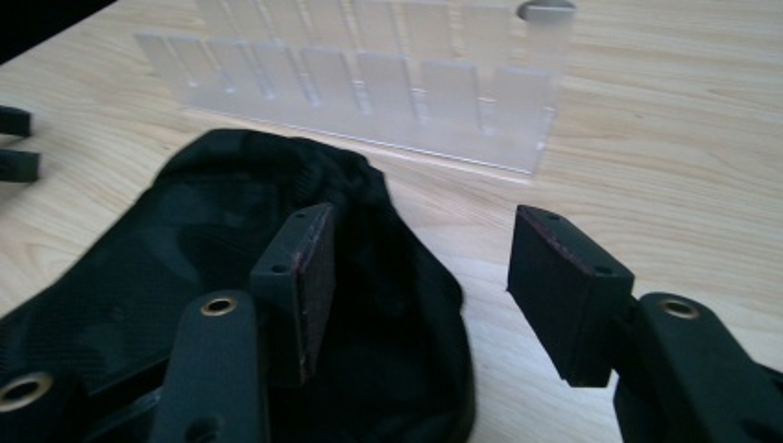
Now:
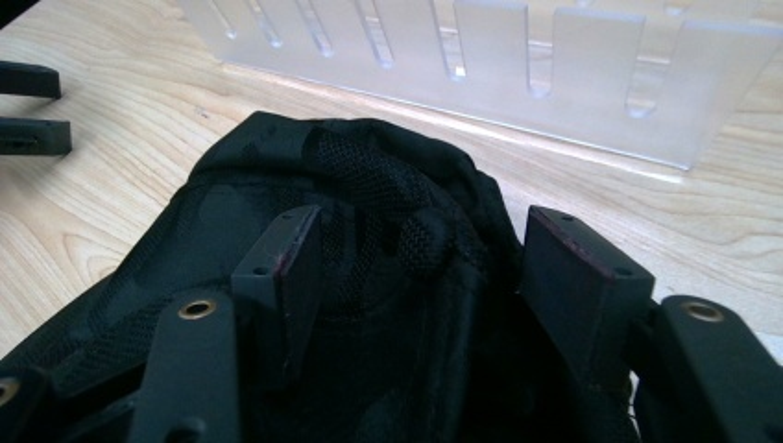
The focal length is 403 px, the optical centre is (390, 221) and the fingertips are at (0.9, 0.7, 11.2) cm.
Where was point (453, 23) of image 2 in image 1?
[360, 76]
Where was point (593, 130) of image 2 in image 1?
[464, 148]
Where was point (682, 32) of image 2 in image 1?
[499, 78]
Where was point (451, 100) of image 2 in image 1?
[364, 131]
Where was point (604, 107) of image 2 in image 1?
[469, 133]
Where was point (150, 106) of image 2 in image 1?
[117, 141]
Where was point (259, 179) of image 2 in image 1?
[208, 178]
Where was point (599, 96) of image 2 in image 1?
[463, 124]
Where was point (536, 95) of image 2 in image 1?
[423, 125]
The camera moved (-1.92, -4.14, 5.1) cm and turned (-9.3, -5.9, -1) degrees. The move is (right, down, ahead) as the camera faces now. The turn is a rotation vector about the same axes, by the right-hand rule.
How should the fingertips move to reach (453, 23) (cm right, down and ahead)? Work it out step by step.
Same point in image 1: (360, 76)
Lens distortion: small
With the camera's turn undone = (360, 76) rotated by (9.3, 5.9, 1) degrees = (404, -3)
Disparity in x = 404 − 453 = -49 px
Pixels from centre = 404 − 390 = 14 px
Depth = (focal length × move right − pixels from centre × move ahead) ÷ disparity = (403 × (-1.92) − 14 × 5.1) ÷ (-49) = (-773.76 − 71.4) ÷ (-49) = -845.16 ÷ (-49) = 17.2 cm
Right of the camera = (x − centre x) × depth ÷ focal length = (453 − 390) × 17.2 ÷ 403 = 2.7 cm
Down from the camera = (y − centre y) × depth ÷ focal length = (23 − 221) × 17.2 ÷ 403 = -8.5 cm
From the fingertips = (right, down, depth) − fingertips = (2.7, -8.5, 17.2) − (0.9, 0.7, 11.2) = (1.8, -9.2, 6.0) cm
Between the fingers? no
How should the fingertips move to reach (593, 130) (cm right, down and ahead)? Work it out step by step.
Same point in image 1: (464, 148)
Lens distortion: small
With the camera's turn undone = (464, 148) rotated by (9.3, 5.9, 1) degrees = (514, 77)
Disparity in x = 514 − 593 = -79 px
Pixels from centre = 514 − 390 = 124 px
Depth = (focal length × move right − pixels from centre × move ahead) ÷ disparity = (403 × (-1.92) − 124 × 5.1) ÷ (-79) = (-773.76 − 632.4) ÷ (-79) = -1406.16 ÷ (-79) = 17.8 cm
Right of the camera = (x − centre x) × depth ÷ focal length = (593 − 390) × 17.8 ÷ 403 = 9.0 cm
Down from the camera = (y − centre y) × depth ÷ focal length = (130 − 221) × 17.8 ÷ 403 = -4.0 cm
From the fingertips = (right, down, depth) − fingertips = (9.0, -4.0, 17.8) − (0.9, 0.7, 11.2) = (8.1, -4.7, 6.6) cm
Between the fingers? no
